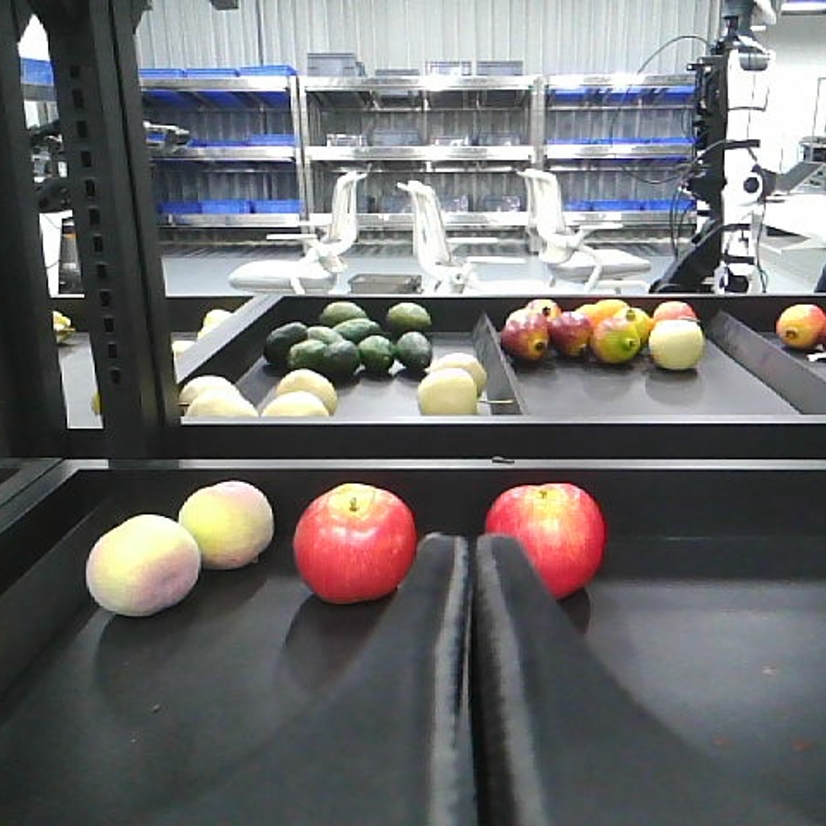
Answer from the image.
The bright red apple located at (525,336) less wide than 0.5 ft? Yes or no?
yes
